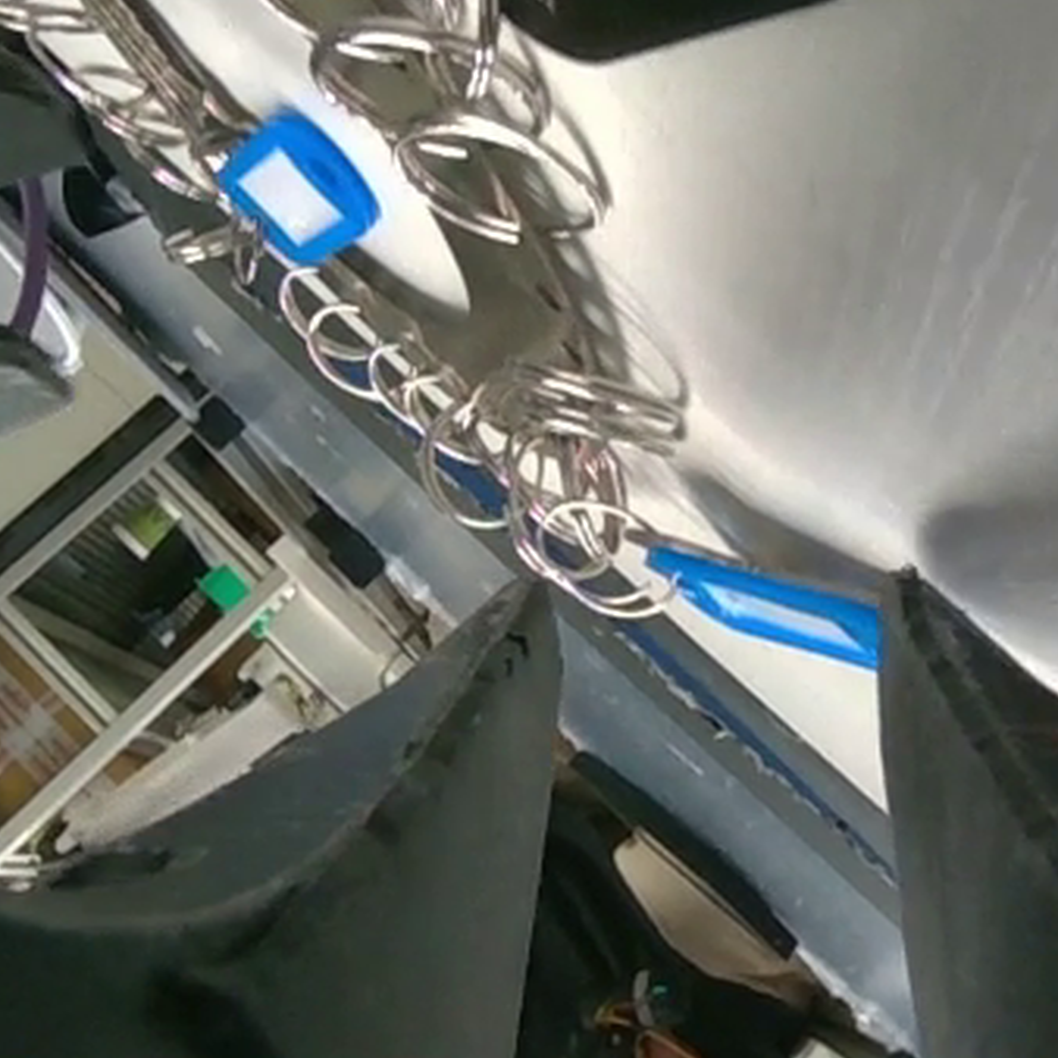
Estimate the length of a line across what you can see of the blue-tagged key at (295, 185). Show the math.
Real size ~ 1.9 cm
Edges: (252, 135), (346, 244)
Size in pixels = sqrt((346 - 252)**2 + (244 - 135)**2) = 144 px
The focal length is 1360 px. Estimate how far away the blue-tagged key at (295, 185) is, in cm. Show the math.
Depth = focal length * real size / size in pixels = 1360 * 1.9 / 144 = 17.9 cm
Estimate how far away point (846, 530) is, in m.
0.158
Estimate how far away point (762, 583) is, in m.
0.178
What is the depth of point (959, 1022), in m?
0.090
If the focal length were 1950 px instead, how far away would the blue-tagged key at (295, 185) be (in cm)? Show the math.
Depth = focal length * real size / size in pixels = 1950 * 1.9 / 144 = 25.7 cm
